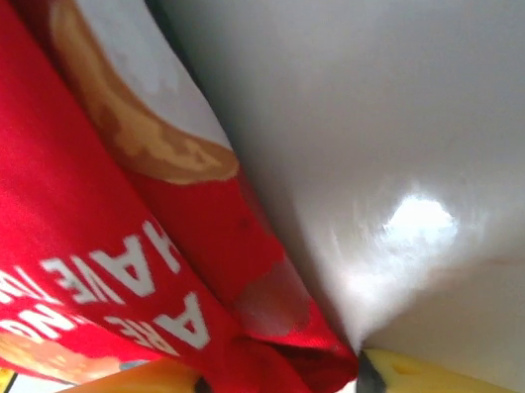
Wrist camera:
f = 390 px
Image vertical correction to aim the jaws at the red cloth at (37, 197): Up
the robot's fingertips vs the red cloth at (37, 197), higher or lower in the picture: Lower
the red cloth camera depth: 5.5 cm
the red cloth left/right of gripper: Left
